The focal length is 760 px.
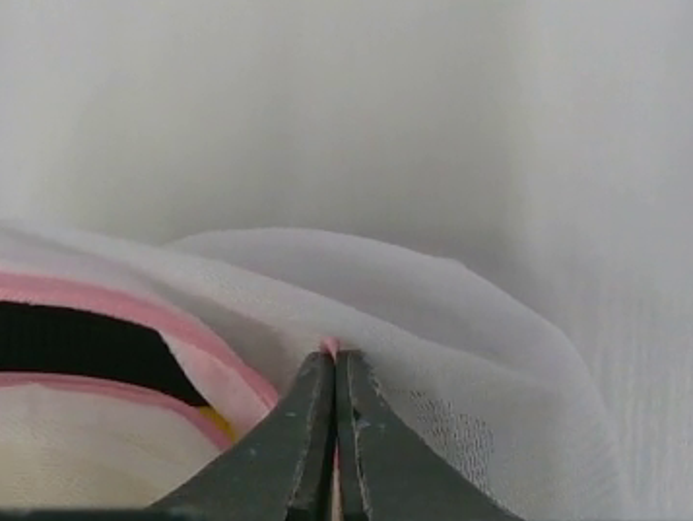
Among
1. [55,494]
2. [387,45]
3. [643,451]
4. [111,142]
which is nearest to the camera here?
[55,494]

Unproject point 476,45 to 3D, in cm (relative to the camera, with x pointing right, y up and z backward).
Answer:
(3.5, 5.8, -20.4)

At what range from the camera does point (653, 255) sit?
187mm

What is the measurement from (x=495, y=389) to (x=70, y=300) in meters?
0.091

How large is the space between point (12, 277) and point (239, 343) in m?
0.045

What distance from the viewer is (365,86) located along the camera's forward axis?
215 mm

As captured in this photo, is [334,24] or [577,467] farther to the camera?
[334,24]

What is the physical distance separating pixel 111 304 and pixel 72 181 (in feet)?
0.392

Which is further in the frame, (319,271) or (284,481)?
(319,271)

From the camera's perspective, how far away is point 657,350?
0.186 m

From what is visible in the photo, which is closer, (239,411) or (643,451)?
(239,411)

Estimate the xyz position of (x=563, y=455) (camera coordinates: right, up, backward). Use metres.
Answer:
(0.051, -0.046, -0.177)

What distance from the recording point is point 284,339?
6.09 inches

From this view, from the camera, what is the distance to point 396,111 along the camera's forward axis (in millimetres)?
211

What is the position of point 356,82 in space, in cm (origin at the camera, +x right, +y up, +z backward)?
(0.3, 5.0, -21.6)

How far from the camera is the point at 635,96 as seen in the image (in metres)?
0.190

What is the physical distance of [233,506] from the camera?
0.078 meters

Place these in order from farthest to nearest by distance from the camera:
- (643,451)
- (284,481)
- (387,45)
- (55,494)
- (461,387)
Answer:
(387,45), (643,451), (461,387), (55,494), (284,481)

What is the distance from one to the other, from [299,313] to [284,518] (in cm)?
8.2

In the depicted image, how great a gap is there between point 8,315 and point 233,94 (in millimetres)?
96

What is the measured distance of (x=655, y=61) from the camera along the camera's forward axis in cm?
18.9

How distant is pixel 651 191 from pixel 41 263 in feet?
0.465

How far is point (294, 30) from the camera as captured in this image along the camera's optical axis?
0.223 m
